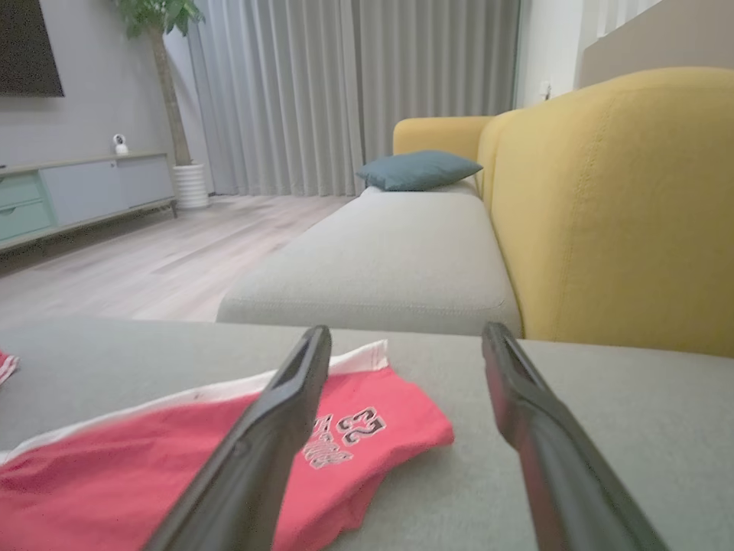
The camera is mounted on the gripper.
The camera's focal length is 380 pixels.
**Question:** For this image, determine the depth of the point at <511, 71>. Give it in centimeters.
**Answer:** 325.4 centimeters, roughly.

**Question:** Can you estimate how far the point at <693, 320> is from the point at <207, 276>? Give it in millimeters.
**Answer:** Somewhere around 1800 millimeters.

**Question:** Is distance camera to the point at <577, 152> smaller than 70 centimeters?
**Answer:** Yes

